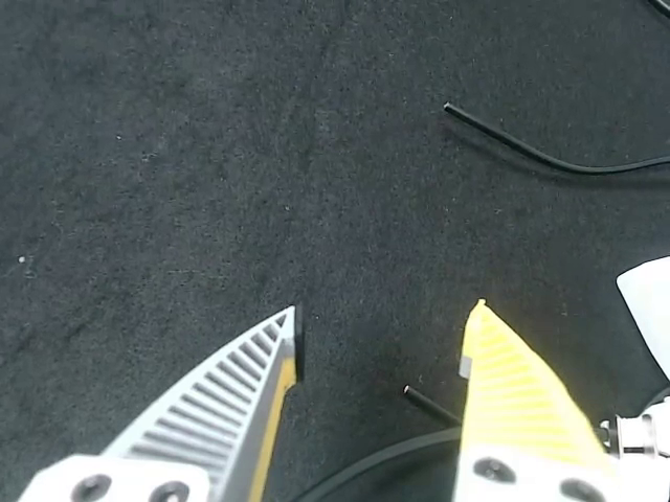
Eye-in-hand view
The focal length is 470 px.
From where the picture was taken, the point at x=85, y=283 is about 18 cm away.
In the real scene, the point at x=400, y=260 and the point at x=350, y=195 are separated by 4 cm, point to point.
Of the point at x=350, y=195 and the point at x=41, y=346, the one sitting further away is the point at x=350, y=195.
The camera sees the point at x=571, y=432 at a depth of 8 cm.
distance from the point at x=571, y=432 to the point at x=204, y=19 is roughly 23 cm
